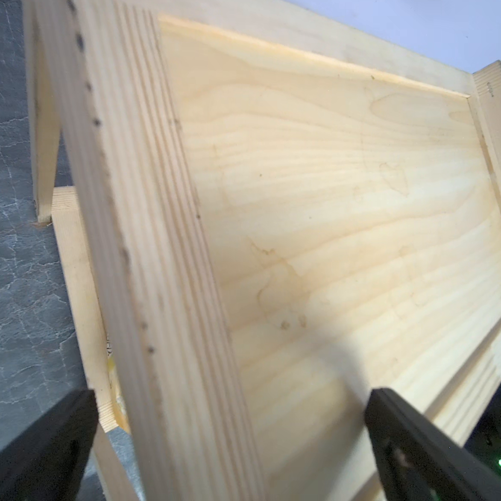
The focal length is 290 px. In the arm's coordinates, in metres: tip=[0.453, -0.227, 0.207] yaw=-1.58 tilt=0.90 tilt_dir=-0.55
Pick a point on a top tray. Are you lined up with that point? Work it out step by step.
Top tray: pixel (344, 211)
Where the gripper would land if it went straight down: (226, 403)
Offset right in the image ≈ 0.036 m
Offset up in the image ≈ 0.062 m
Image right, in the arm's axes = (cos(yaw), sin(yaw)) = (cos(-1.58), sin(-1.58)) = (-0.009, -1.000)
Image up, in the arm's axes = (-sin(yaw), cos(yaw)) = (1.000, -0.009)
Move = offset right × image right + offset up × image up = 0.036 × (-0.009, -1.000) + 0.062 × (1.000, -0.009) = (0.062, -0.037) m
New position = tip + move = (0.453, -0.227) + (0.062, -0.037) = (0.515, -0.264) m
Distance to move = √(0.062² + (-0.037)²) = 0.072 m
Lined up (within 0.02 m)? 0.072 ≥ 0.02, so no
